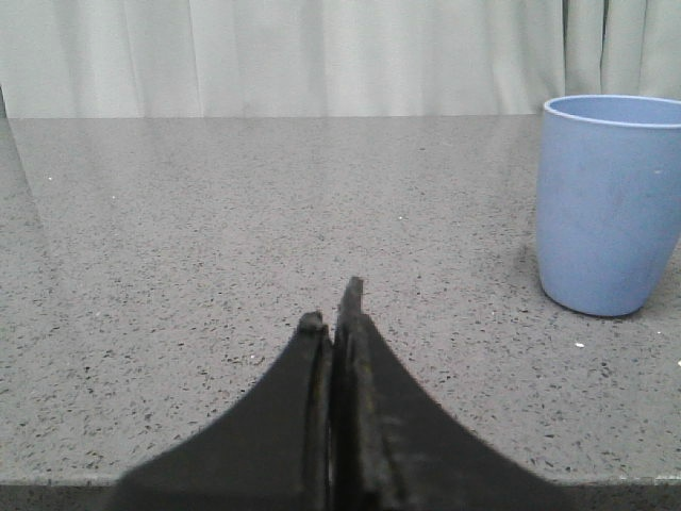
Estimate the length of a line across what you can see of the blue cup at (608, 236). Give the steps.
Real size ≈ 12.1 cm
Edges: (608, 95), (608, 315)
Size in pixels = 315 - 95 = 220 px
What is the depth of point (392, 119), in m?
0.75
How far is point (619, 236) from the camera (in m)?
0.26
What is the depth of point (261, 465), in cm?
6.0
